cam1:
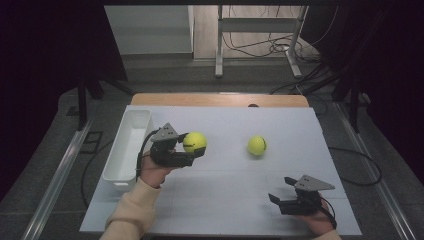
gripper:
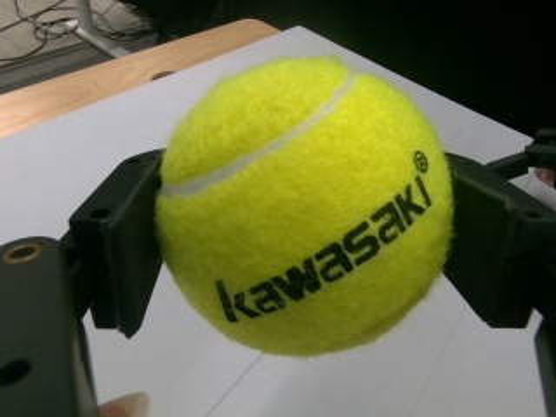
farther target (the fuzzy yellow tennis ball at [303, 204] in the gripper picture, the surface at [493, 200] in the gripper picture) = surface at [493, 200] in the gripper picture
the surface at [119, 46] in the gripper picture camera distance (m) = 1.874
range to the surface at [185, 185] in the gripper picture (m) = 0.064
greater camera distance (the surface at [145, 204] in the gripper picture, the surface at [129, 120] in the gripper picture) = surface at [129, 120] in the gripper picture
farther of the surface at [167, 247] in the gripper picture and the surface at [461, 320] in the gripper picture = surface at [461, 320] in the gripper picture
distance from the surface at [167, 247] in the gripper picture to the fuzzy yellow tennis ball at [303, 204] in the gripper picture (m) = 0.031
